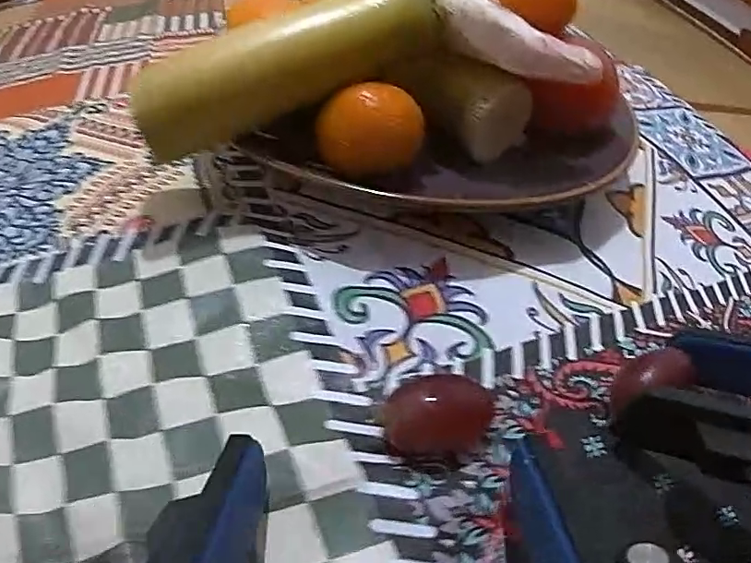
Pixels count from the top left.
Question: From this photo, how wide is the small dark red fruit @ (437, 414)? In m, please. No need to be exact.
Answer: ~0.02 m

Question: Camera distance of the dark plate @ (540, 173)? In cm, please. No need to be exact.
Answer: ~21 cm

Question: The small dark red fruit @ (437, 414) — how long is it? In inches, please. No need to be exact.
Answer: ~1 in

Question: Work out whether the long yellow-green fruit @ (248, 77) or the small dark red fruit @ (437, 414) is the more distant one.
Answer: The long yellow-green fruit

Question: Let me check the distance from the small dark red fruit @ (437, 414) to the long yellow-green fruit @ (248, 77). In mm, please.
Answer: ~116 mm

